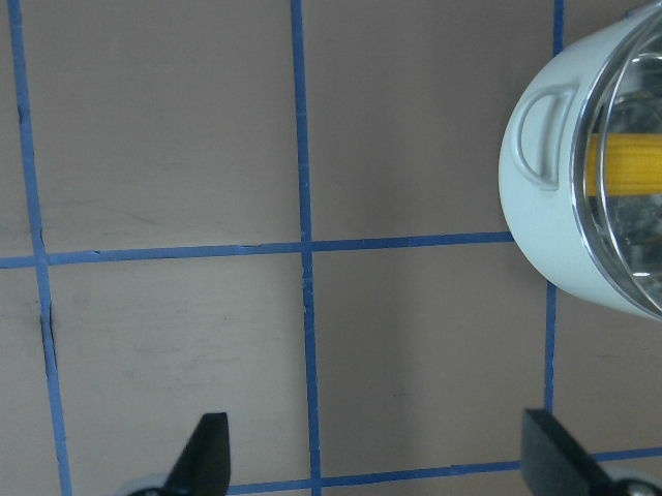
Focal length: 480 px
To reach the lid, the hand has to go right.
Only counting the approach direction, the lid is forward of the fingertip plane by 22.0 centimeters.
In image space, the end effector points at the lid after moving up.
